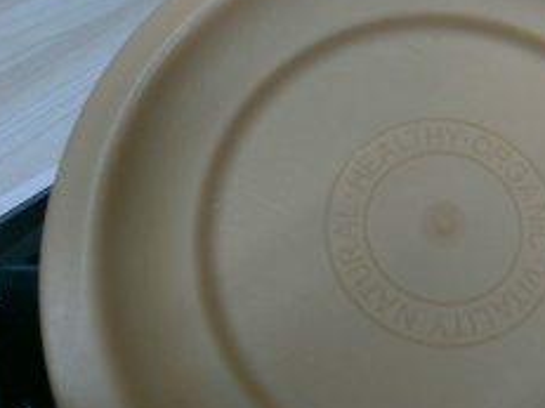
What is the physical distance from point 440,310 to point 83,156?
0.04 metres

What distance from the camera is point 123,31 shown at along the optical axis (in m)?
0.22

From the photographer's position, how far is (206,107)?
0.06m

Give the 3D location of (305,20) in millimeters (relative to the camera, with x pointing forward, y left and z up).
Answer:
(56, -4, 21)

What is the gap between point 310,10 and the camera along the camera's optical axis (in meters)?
0.06

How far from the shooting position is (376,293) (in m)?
0.05

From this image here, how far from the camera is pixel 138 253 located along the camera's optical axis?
5.4cm

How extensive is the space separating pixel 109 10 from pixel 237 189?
0.20m

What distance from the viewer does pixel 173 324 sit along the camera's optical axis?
0.05m

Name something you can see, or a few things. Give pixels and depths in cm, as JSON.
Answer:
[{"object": "tan lid", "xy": [444, 213], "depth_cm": 5.1}]

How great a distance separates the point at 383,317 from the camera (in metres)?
0.05

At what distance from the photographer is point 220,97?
0.06 meters

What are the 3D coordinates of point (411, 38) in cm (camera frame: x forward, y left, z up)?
(5.5, -1.6, 1.9)

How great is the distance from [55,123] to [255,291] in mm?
181
